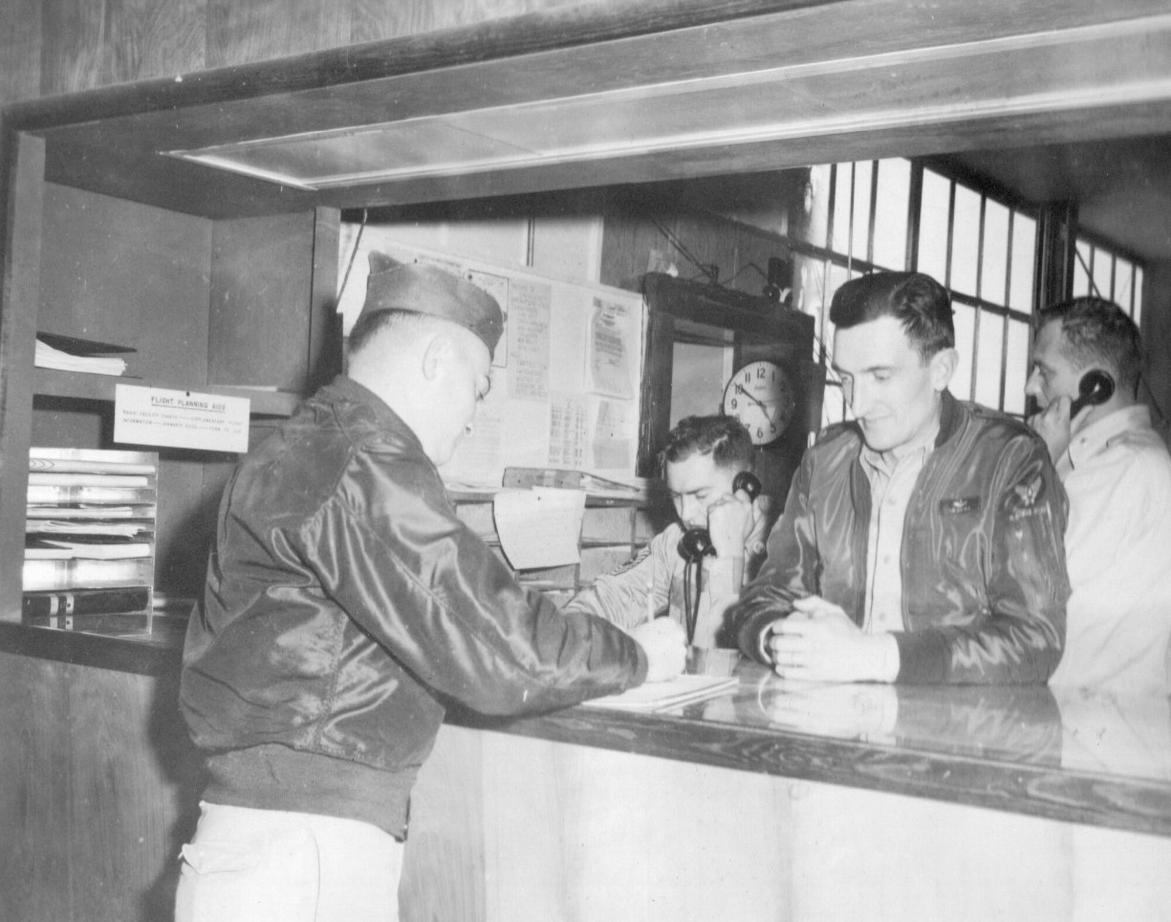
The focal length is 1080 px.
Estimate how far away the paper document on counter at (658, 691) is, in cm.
172.9
